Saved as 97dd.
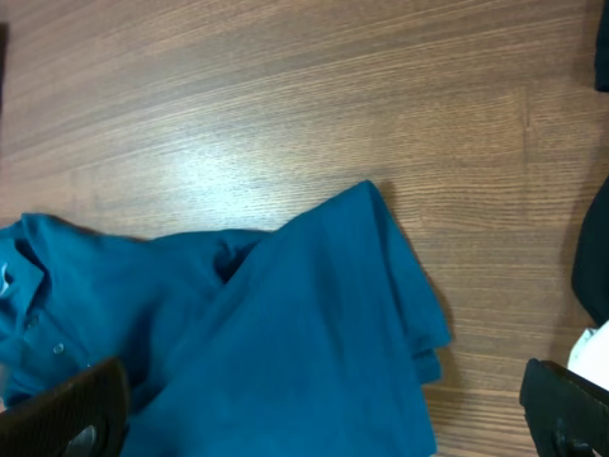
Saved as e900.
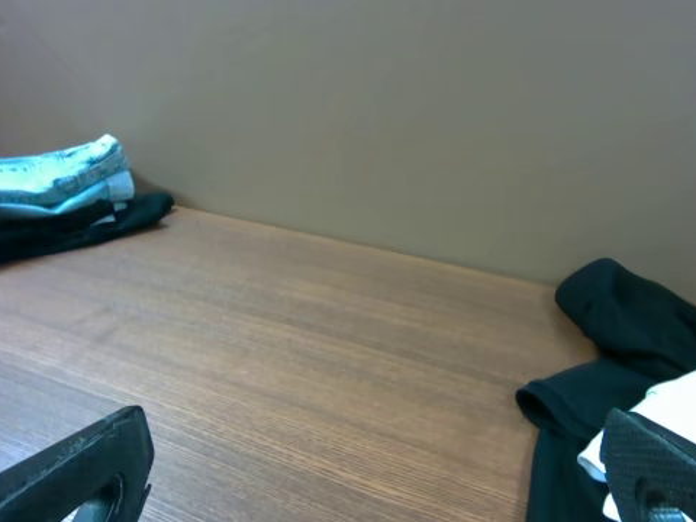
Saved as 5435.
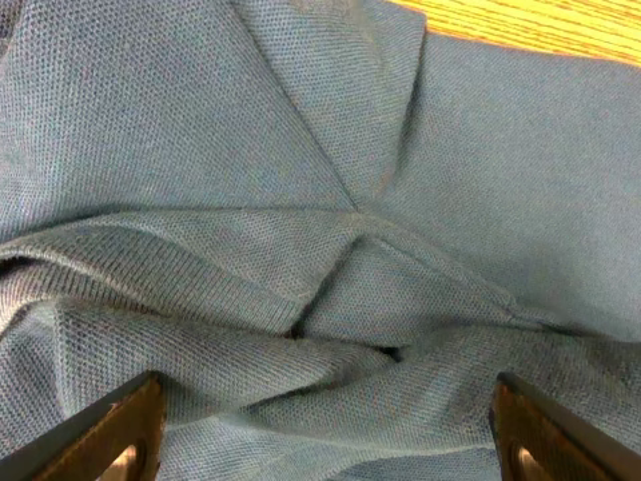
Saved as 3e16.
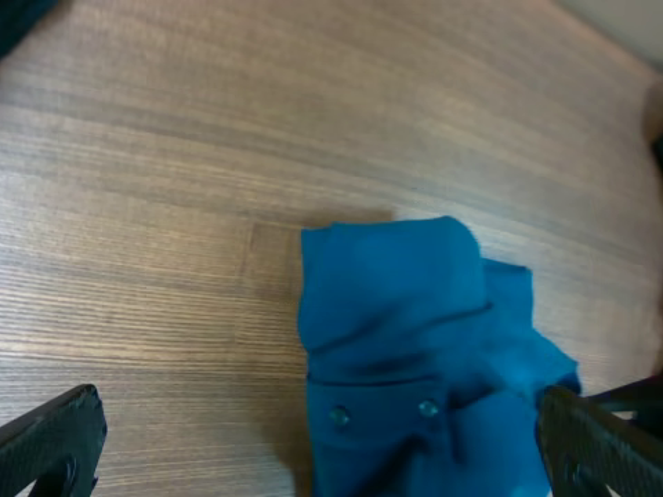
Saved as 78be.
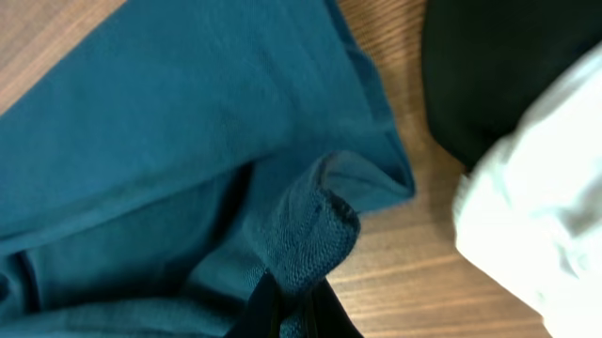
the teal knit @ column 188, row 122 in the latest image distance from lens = 225 millimetres
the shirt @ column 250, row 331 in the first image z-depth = 346 millimetres
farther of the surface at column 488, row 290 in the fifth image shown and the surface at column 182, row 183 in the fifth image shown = The surface at column 182, row 183 in the fifth image shown
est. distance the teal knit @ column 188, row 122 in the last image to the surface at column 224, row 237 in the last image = 94 millimetres
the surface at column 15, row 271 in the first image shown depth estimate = 520 millimetres
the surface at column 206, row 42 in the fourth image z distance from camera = 290 millimetres
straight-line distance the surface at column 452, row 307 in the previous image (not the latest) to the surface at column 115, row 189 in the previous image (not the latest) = 222 millimetres
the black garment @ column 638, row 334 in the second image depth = 418 millimetres
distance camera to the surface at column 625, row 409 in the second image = 349 millimetres
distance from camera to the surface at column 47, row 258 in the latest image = 333 millimetres
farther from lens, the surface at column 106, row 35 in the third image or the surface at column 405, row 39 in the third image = The surface at column 405, row 39 in the third image
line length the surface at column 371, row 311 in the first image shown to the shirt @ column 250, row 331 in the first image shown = 103 millimetres
